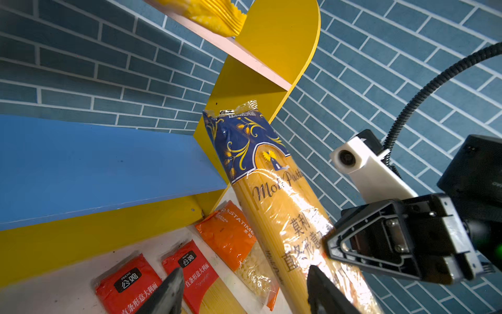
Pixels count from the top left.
Operator: Does the yellow spaghetti pack located at [283, 209] fail to be farther from the lens than the red pack located at [124, 290]?
Robot: Yes
Operator: For someone opposite the camera, to bring the yellow spaghetti pack located at [283, 209] closer to the red pack located at [124, 290], should I say move it to your left or right?
Robot: Right
Operator: Suppose a cable pulls the yellow spaghetti pack located at [283, 209] and the red pack located at [124, 290] toward the lens at the same speed. Does the red pack located at [124, 290] arrive first?
Robot: No
Operator: If the red pack located at [124, 290] were dragged vertically to the bottom of the photo, would the bottom-right quarter contain it?
Robot: No
